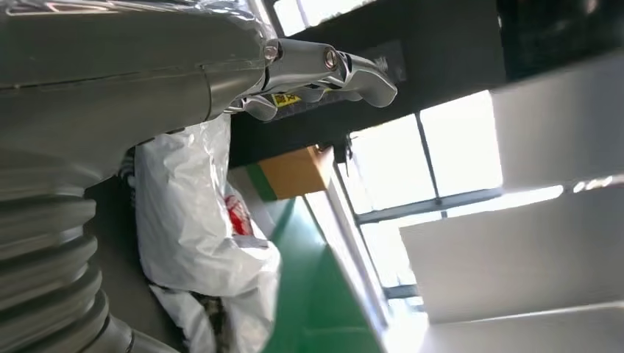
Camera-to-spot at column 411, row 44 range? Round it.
38 cm
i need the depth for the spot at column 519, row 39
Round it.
36 cm
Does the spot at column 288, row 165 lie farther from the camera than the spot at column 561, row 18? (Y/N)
Y
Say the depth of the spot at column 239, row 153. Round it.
48 cm
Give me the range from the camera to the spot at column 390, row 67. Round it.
39 cm
